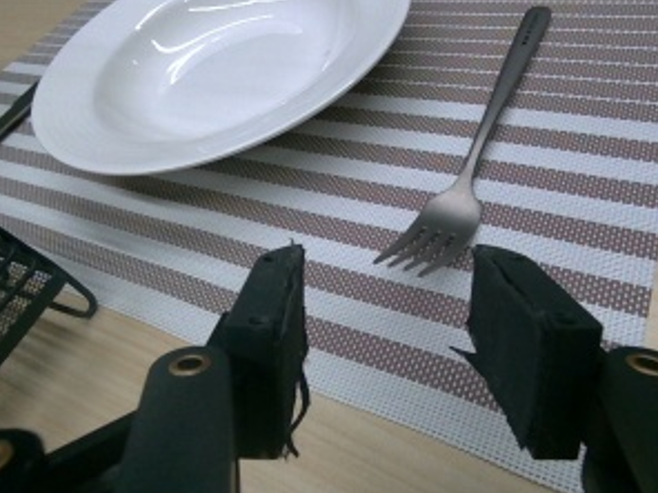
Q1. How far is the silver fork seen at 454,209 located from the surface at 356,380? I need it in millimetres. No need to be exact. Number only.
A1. 76

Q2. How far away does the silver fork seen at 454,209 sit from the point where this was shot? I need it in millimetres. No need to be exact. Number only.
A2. 188

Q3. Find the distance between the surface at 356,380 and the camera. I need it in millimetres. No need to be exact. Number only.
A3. 162

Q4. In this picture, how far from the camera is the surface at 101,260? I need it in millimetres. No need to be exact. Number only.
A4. 229

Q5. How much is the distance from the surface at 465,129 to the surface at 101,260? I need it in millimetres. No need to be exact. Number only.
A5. 179

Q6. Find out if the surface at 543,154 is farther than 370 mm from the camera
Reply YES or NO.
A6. NO

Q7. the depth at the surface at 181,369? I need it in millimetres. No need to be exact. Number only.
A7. 70

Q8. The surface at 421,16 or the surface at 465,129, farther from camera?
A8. surface at 421,16

